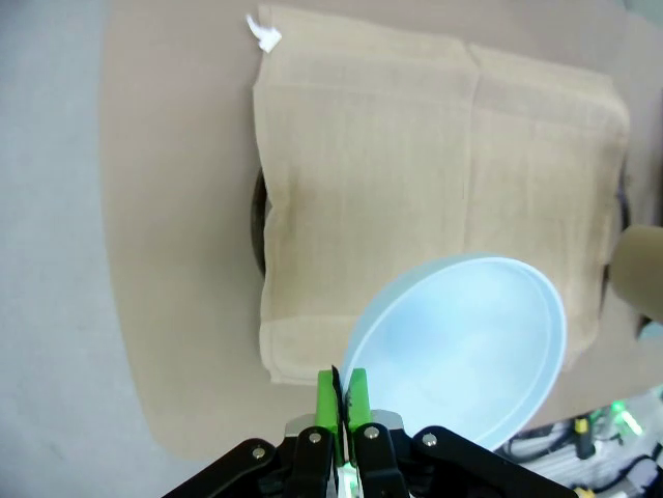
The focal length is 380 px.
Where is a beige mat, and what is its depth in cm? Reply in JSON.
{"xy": [435, 176], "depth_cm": 33.7}
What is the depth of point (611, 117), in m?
0.318
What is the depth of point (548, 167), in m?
0.345
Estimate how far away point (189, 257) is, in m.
0.346
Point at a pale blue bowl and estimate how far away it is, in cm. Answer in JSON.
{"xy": [466, 348], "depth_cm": 16.1}
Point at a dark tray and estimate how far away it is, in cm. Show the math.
Position in the image: (257, 222)
Opposite edges: (258, 267), (259, 169)
Size in the image = √((259 - 258)² + (267 - 169)²) = 98 px
Physical size ≈ 8.3 cm
Distance from the camera = focal length · physical size / size in the image = 380 · 8.3 / 98 = 32.2 cm
